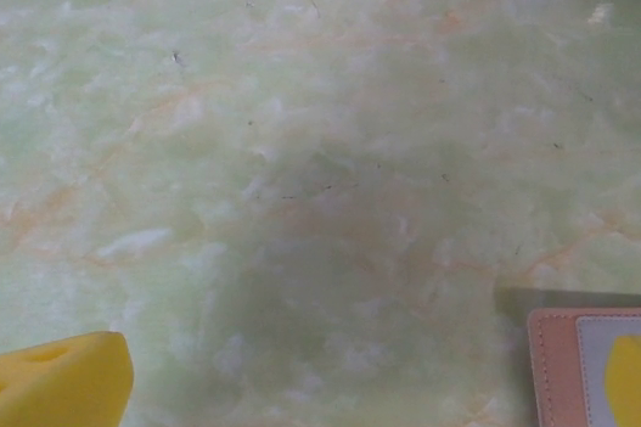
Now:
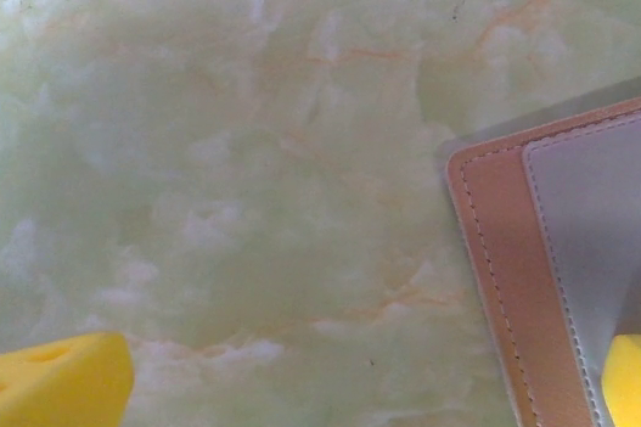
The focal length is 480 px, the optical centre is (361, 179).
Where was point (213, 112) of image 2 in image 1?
[370, 285]
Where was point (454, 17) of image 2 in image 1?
[516, 253]
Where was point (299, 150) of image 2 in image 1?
[422, 317]
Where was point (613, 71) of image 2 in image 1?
[601, 299]
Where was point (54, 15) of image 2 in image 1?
[273, 205]
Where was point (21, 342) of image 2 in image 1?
[221, 419]
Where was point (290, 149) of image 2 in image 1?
[416, 315]
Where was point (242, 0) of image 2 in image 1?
[394, 220]
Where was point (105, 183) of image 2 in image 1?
[295, 318]
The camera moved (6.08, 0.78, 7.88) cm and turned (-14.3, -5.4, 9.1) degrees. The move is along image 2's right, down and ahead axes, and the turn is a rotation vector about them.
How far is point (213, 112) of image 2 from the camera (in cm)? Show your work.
In image 1: (370, 285)
Lens distortion: small
With the camera's turn undone = (370, 285) rotated by (14.3, 5.4, -9.1) degrees = (422, 158)
Shift in x = 422 − 213 = 209 px
Pixels from centre = 422 − 361 = 61 px
Depth = (focal length × move right − pixels from centre × move ahead) / shift = (480 × 6.08 − 61 × 7.88) / 209 = (2918.4 − 480.68) / 209 = 2437.72 / 209 = 11.7 cm
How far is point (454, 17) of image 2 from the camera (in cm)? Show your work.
In image 1: (516, 253)
Lens distortion: small
With the camera's turn undone = (516, 253) rotated by (14.3, 5.4, -9.1) degrees = (568, 103)
Shift in x = 568 − 454 = 114 px
Pixels from centre = 568 − 361 = 207 px
Depth = (focal length × move right − pixels from centre × move ahead) / shift = (480 × 6.08 − 207 × 7.88) / 114 = (2918.4 − 1631.16) / 114 = 1287.24 / 114 = 11.3 cm
